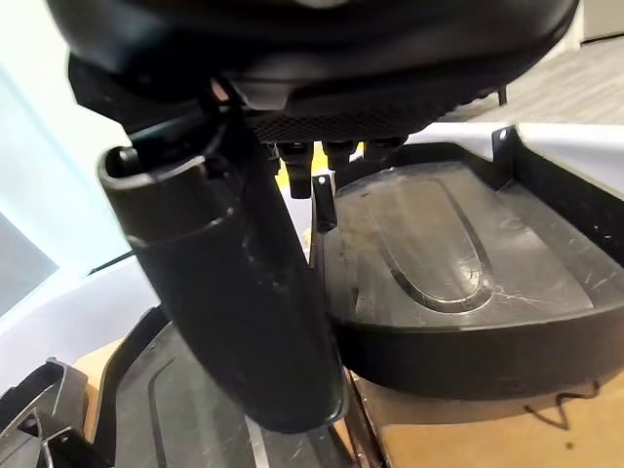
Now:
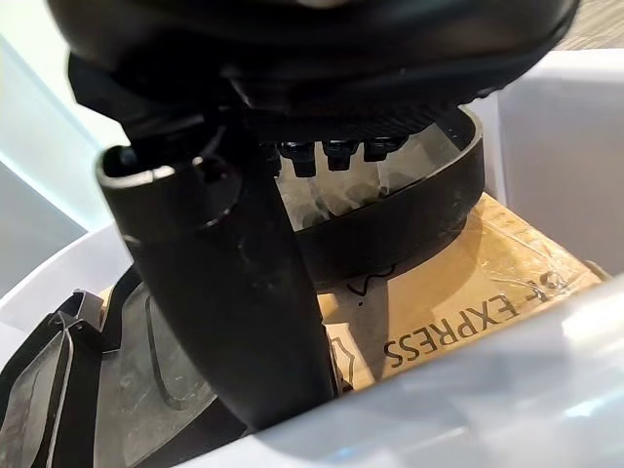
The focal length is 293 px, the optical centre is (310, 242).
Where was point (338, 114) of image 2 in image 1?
on the gripper
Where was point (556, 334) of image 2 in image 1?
out of view
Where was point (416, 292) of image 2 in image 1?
out of view
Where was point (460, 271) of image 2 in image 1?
out of view
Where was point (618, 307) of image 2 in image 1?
out of view
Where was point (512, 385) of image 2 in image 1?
out of view
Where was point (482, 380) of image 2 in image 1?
out of view
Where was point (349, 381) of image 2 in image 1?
out of view
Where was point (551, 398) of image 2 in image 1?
out of view
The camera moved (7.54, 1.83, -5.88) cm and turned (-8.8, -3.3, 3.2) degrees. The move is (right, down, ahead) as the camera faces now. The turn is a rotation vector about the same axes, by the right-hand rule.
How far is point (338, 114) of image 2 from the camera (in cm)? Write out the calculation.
Same point in image 1: it moves with the camera, so can't triangulate
Estimated depth ≈ 5.7 cm
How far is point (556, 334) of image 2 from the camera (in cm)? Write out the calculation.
Same point in image 1: out of view, so can't triangulate
Estimated depth ≈ 7.2 cm
